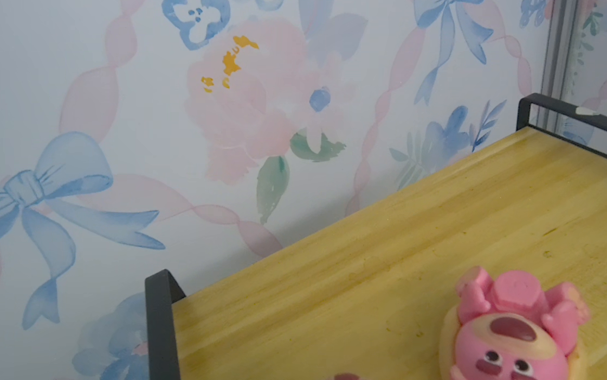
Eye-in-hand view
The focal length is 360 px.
> Can you tell how far the shelf seen at <556, 226> is from the camera? Reply in plain English.
Around 7.7 inches.
> Can you tell how far the surface at <169, 21> is from the camera? Reply in plain English.
Around 14.8 inches.
> Can you tell how far the surface at <180, 48> is from the camera? Reply in plain English.
Around 15.3 inches.
> Can you tell how far the surface at <512, 356> is from the camera? Reply in plain English.
Around 4.5 inches.
> Can you tell how far the surface at <182, 302> is from the camera? Reply in plain English.
Around 8.9 inches.
> Can you tell how far the surface at <117, 291> is from the camera? Reply in plain English.
Around 17.5 inches.
> What's the camera's distance to the surface at <107, 257>? Reply in plain English.
Roughly 16.7 inches from the viewpoint.
> please estimate depth for the surface at <553, 348>
Reply in plain English.
Around 4.5 inches.
